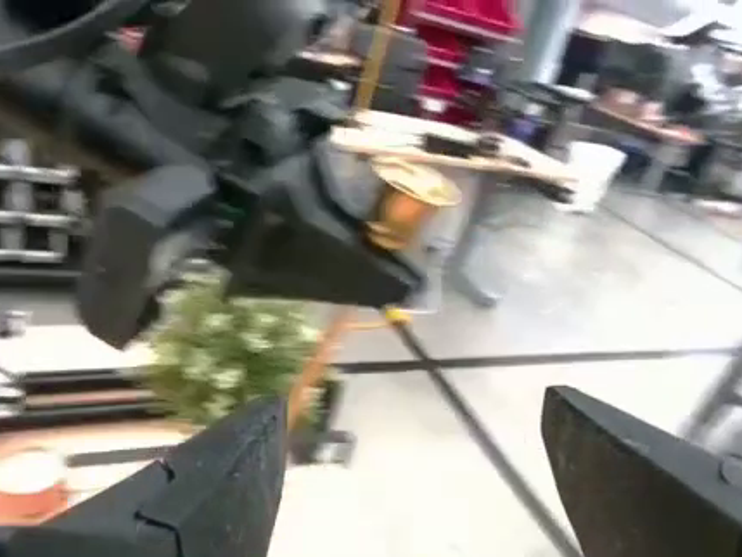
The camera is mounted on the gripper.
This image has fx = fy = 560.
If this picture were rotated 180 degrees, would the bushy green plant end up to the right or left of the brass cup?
Right

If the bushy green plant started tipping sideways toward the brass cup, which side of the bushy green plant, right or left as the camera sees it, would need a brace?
Right

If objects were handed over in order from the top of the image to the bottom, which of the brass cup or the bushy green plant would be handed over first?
The brass cup

